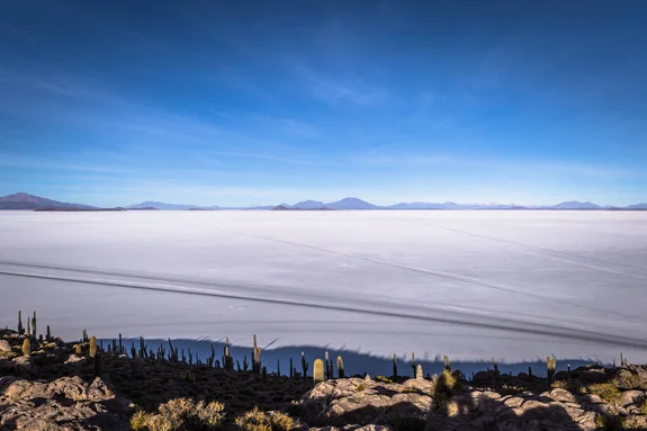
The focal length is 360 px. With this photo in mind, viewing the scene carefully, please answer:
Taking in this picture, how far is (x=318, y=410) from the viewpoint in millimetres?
9482

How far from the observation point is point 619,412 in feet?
24.9

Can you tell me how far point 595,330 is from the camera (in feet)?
69.5

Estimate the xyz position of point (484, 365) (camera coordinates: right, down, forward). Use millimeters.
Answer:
(8397, 7872, 18399)

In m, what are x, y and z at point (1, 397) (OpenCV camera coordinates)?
(-8.07, 4.60, 8.97)

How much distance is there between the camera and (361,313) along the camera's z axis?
2586 centimetres

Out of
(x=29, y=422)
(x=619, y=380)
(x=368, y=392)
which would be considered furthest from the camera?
(x=619, y=380)

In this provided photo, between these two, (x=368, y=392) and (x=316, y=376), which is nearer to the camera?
(x=368, y=392)

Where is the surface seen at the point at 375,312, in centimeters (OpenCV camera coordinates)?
(379, 718, 2596)

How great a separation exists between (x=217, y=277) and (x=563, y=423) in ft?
111

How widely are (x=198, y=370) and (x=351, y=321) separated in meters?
11.7

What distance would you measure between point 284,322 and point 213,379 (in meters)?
11.3

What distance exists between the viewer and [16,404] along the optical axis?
327 inches

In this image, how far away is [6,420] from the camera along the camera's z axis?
300 inches

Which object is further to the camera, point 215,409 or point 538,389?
point 538,389

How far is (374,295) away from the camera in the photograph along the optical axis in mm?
29599

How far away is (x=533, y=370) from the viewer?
693 inches

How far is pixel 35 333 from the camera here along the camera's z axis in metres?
20.9

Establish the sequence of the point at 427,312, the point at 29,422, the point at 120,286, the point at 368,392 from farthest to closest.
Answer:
1. the point at 120,286
2. the point at 427,312
3. the point at 368,392
4. the point at 29,422

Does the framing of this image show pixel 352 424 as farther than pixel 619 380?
No

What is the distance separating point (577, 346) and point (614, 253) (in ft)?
109

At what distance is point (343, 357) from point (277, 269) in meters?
21.1

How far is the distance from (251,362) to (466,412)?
13.9 metres
